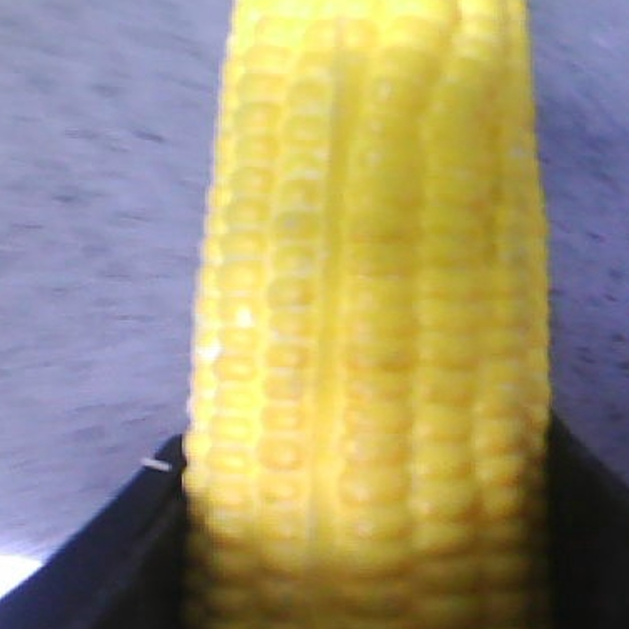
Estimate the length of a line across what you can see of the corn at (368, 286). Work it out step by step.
Real size: about 4.6 cm
Opposite edges: (199, 286), (548, 286)
Size in pixels = 548 - 199 = 349 px
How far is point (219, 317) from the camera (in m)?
0.101
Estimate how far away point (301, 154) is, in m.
0.099
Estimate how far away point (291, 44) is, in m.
0.103
